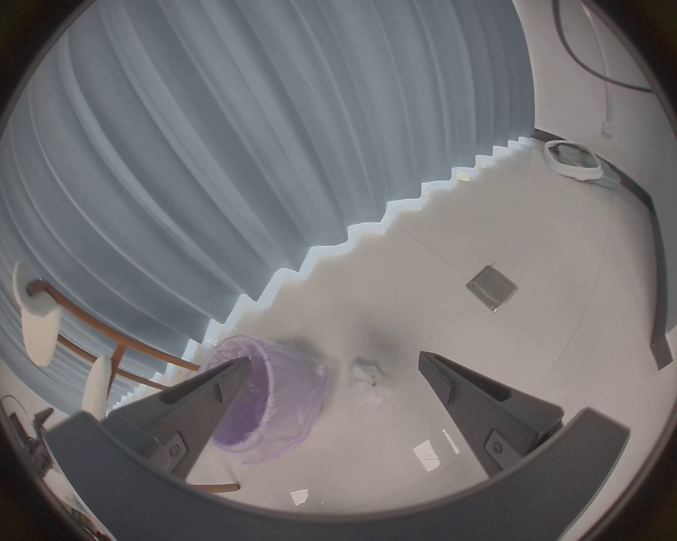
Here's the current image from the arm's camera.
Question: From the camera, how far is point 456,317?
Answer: 404 mm

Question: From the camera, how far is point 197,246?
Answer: 463 mm

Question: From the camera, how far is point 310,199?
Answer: 562 mm

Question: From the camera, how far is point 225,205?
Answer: 509 mm

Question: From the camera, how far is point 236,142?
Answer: 400 mm

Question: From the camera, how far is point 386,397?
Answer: 364 mm

